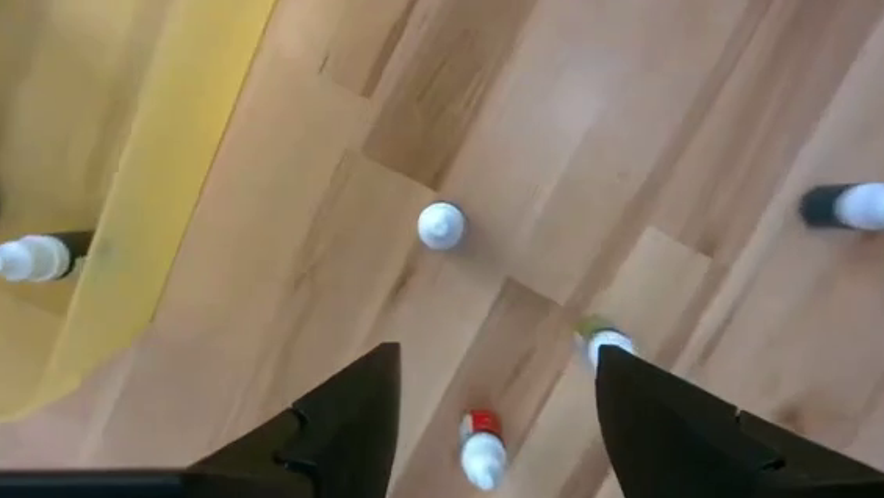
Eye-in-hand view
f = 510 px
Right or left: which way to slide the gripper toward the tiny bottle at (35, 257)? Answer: left
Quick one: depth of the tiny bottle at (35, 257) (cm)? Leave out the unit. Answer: 18.5
